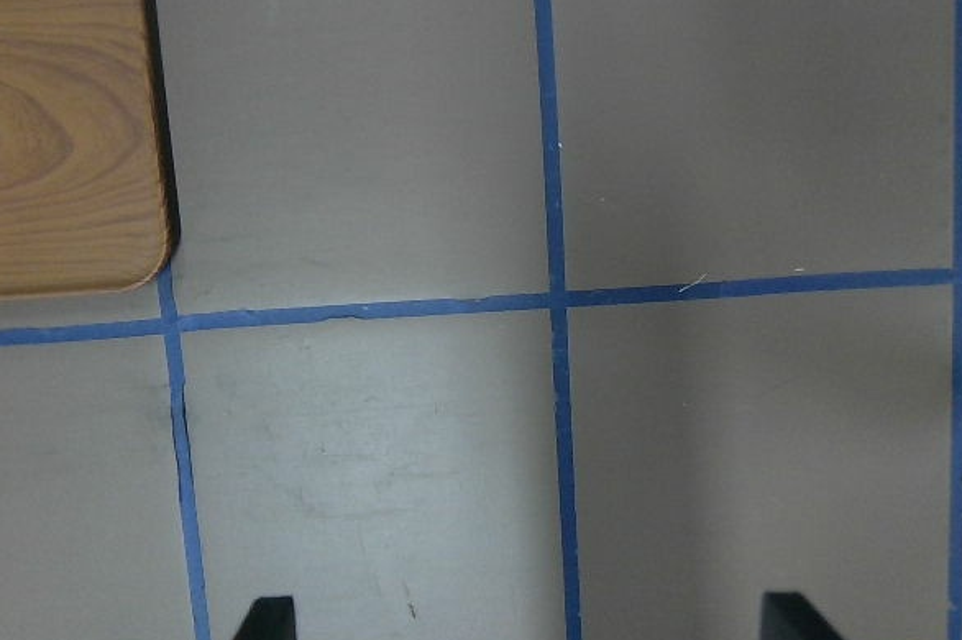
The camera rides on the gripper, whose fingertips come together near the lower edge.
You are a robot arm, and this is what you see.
how much further forward from the gripper tips to the tray at (33, 125)
A) 23 inches B) 13 inches C) 43 inches D) 7 inches
-> B
sideways offset the tray at (33, 125) vs gripper
A) 11 inches to the left B) 11 inches to the right
-> A
